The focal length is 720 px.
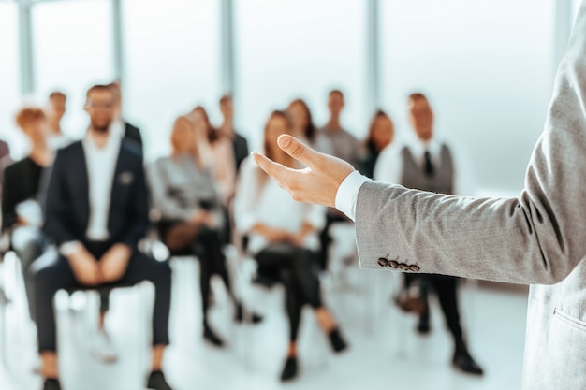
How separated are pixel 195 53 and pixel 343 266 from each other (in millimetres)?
2815

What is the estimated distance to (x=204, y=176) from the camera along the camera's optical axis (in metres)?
4.30

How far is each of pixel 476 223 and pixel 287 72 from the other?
5332 millimetres

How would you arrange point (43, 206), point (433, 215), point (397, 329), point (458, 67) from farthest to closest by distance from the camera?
point (458, 67)
point (397, 329)
point (43, 206)
point (433, 215)

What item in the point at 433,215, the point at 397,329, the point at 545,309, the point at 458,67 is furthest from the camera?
the point at 458,67

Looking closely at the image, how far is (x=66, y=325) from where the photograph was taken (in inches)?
160

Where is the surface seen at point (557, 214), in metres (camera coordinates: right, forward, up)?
(0.29, 0.78, -0.02)

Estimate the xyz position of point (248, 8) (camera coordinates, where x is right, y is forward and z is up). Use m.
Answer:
(-0.39, 6.25, 1.63)

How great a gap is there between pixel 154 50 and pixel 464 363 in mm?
4717

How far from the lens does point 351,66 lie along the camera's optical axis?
584 cm

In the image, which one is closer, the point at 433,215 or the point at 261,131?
the point at 433,215

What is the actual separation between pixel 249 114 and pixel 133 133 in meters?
1.60

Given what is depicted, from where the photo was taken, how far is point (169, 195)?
417cm

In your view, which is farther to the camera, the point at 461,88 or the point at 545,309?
the point at 461,88

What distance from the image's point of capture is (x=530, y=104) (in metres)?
4.93

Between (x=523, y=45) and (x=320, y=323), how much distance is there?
2.61 meters

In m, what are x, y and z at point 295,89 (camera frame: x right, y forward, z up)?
(0.02, 6.00, 0.89)

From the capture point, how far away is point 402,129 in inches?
204

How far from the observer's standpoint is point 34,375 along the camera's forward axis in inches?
128

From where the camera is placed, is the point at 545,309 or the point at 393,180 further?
the point at 393,180

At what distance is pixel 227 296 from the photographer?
434 centimetres

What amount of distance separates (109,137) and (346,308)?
192cm

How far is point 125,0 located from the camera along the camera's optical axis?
22.1 ft
